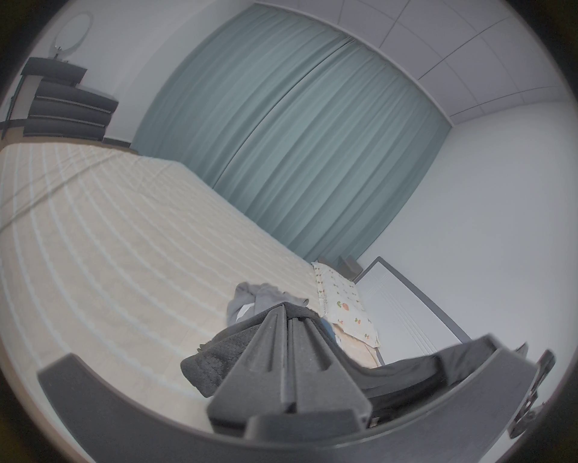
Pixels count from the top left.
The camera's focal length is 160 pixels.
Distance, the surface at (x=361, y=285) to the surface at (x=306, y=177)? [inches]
Just about 43.8in.
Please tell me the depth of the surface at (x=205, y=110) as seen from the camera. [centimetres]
130.0cm, roughly.
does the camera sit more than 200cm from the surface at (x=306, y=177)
No.
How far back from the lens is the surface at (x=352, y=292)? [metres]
Roughly 1.123m.
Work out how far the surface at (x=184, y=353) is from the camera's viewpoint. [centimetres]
About 24.1cm.
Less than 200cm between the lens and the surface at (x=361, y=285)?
Yes.
